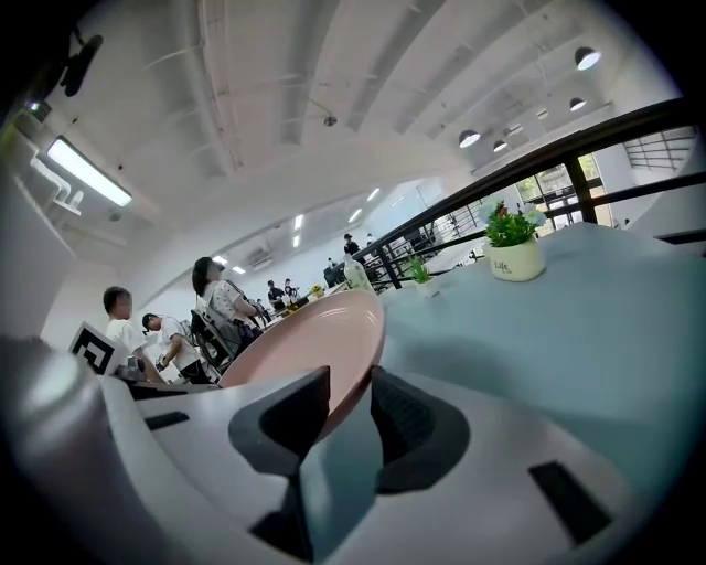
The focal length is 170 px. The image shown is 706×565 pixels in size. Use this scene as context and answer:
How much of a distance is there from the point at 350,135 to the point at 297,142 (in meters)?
1.254

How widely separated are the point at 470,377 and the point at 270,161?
11.984 ft

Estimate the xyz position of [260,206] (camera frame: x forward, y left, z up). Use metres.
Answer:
(2.400, 1.506, 1.309)

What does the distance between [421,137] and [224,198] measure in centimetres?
529.9

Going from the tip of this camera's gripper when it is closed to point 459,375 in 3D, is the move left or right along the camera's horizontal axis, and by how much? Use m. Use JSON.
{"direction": "right", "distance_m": 0.147}

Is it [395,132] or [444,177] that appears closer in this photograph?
[395,132]

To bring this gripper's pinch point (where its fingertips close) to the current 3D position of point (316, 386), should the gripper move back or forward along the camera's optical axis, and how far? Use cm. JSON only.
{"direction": "back", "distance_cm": 2.2}

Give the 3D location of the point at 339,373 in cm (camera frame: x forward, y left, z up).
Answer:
(14.1, 1.2, -7.9)

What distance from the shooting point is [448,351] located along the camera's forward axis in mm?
232

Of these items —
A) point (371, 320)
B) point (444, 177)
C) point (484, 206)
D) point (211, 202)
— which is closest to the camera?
point (371, 320)

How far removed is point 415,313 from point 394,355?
0.491 feet

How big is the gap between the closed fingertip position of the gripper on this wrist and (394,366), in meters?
0.201

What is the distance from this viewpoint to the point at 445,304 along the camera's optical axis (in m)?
0.369

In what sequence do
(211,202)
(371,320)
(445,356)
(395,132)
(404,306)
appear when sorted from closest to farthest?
(371,320)
(445,356)
(404,306)
(211,202)
(395,132)

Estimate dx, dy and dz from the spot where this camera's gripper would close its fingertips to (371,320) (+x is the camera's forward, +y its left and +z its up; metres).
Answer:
(0.059, -0.026, 0.018)

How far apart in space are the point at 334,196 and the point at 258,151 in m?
1.693

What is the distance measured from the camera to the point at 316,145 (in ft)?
8.965

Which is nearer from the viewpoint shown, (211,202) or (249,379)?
(249,379)

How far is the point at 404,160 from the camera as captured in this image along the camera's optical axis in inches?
139.03

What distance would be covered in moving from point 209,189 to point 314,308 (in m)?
3.407

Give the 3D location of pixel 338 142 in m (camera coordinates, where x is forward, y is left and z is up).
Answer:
(2.901, 0.301, 3.051)

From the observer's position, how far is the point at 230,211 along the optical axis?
7.264 ft

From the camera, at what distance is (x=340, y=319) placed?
0.203m

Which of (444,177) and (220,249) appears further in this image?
(444,177)

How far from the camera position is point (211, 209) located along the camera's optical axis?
209.3cm

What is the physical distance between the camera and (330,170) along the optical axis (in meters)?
2.849

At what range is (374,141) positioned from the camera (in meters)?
3.212
